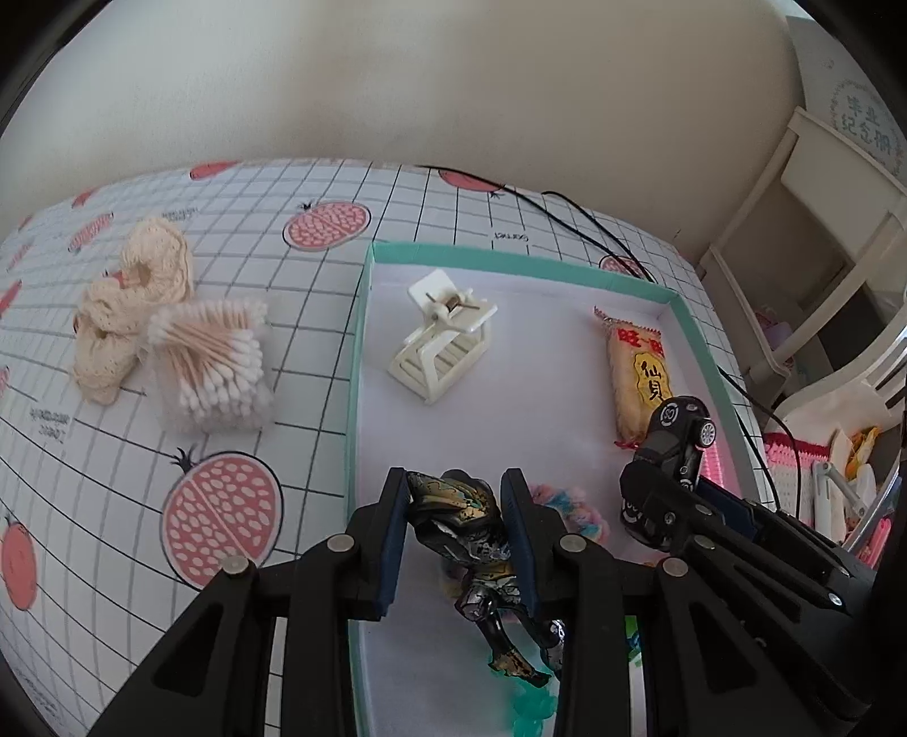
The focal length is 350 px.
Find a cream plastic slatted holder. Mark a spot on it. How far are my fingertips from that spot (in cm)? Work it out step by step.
Where the fingertips would meet: at (451, 480), depth ≈ 13.1 cm
Cream plastic slatted holder: at (439, 346), depth ≈ 14.9 cm
Ahead = object depth - fingertip depth = 14.9 - 13.1 = 1.8 cm
Right of the fingertips ≈ -0.5 cm
Down from the fingertips ≈ -5.4 cm
Total distance = √(ahead² + right² + down²) = √(1.8² + (-0.5)² + (-5.4)²) = 5.7 cm
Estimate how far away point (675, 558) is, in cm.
6.5
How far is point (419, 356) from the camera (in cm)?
14.4
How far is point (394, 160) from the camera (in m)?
0.348
